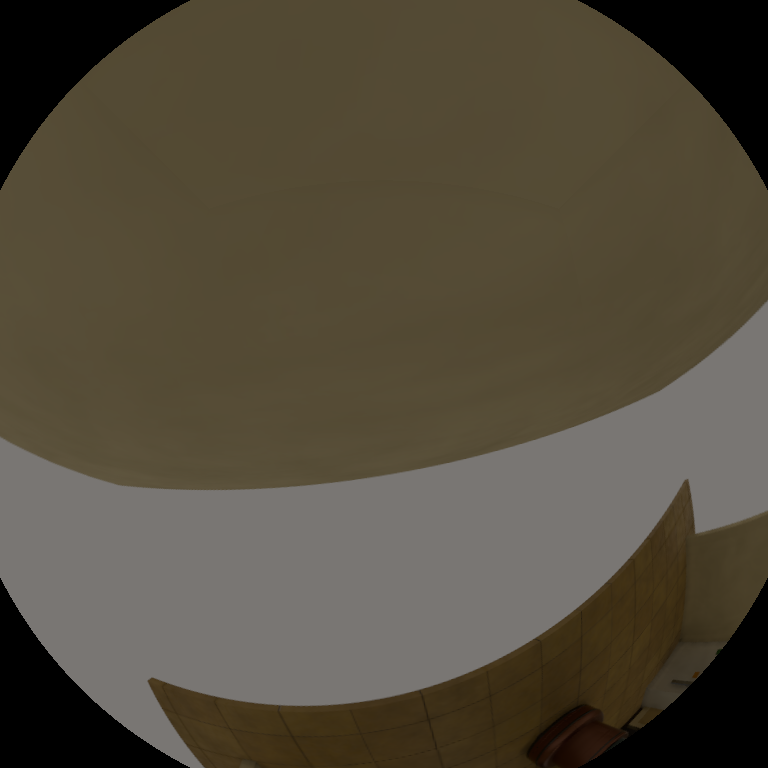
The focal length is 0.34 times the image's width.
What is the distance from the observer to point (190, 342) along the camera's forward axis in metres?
0.133

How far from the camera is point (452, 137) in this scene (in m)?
0.063

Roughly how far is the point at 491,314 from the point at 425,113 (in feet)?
0.457

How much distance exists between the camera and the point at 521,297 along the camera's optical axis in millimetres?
157

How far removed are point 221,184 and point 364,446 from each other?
1.404 ft

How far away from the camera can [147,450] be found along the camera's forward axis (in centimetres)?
29.8

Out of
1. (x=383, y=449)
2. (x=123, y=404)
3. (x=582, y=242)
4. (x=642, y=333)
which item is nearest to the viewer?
(x=582, y=242)

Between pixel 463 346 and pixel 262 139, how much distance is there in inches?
7.57

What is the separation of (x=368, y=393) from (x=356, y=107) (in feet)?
0.738

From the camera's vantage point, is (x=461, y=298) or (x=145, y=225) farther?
(x=461, y=298)

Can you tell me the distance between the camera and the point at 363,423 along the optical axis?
0.331 m

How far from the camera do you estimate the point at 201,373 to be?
164 millimetres

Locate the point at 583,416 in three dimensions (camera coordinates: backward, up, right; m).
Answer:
(-0.895, -0.142, 0.874)

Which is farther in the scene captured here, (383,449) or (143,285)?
(383,449)

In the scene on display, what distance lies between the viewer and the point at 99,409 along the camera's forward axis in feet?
0.532

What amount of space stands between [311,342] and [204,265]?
85 millimetres

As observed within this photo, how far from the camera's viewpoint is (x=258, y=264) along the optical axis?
0.102m

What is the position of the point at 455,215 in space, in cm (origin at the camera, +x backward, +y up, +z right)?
(-9.7, 7.7, 3.2)

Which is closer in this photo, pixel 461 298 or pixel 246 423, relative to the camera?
pixel 461 298

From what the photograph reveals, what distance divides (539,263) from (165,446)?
0.494 meters

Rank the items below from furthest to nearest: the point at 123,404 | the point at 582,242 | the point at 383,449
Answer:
the point at 383,449 > the point at 123,404 > the point at 582,242

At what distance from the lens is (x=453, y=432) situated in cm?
48.8

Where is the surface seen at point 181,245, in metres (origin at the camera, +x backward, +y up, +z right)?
(-0.078, 0.061, -0.089)
